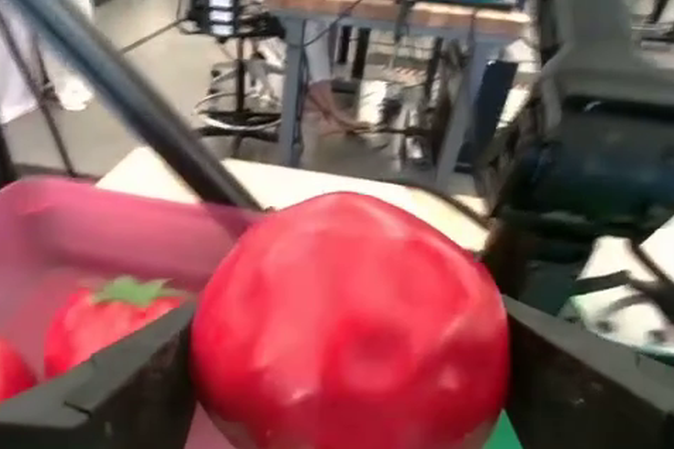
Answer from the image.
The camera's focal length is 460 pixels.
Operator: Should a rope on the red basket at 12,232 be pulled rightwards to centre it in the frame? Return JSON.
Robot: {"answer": "yes"}
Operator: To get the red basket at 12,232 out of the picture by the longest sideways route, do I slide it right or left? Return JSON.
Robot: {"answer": "right"}
